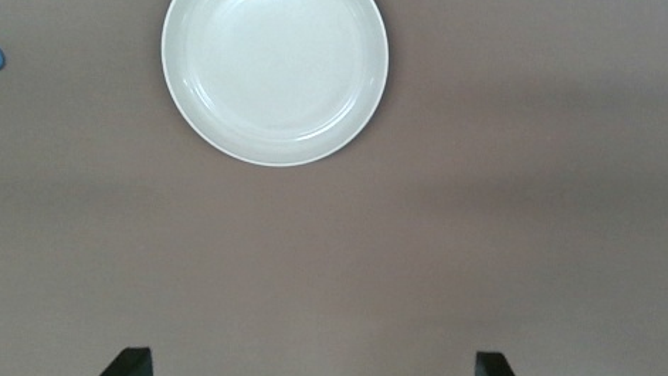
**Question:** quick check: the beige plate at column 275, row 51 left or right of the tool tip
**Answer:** Left.

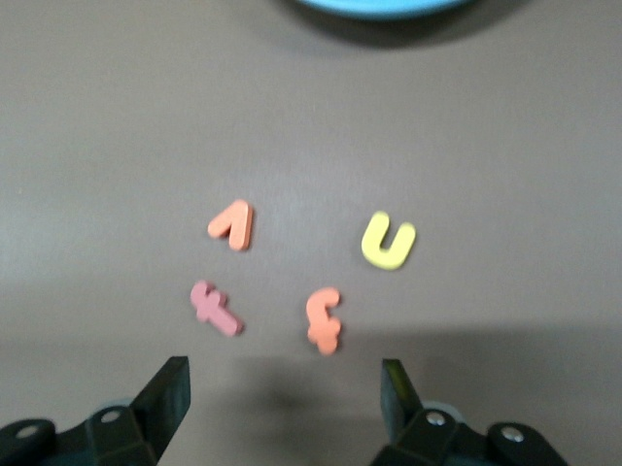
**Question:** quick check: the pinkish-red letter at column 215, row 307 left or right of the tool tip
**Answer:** Left.

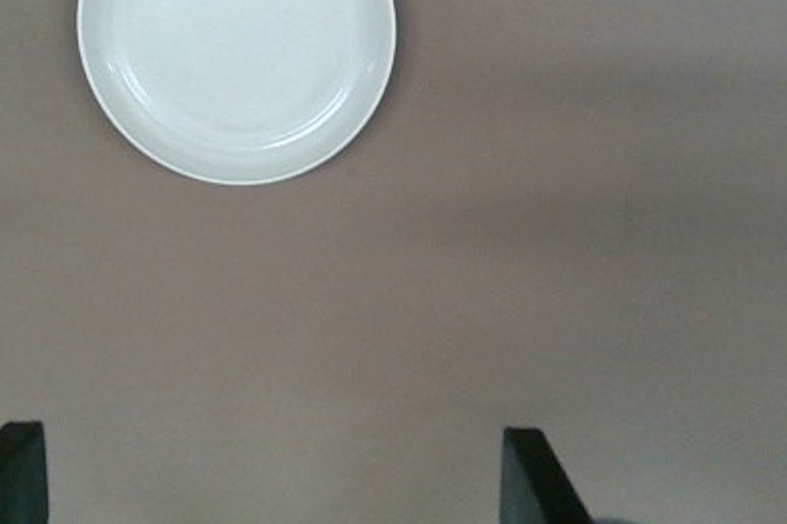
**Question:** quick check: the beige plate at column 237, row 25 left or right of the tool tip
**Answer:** Left.

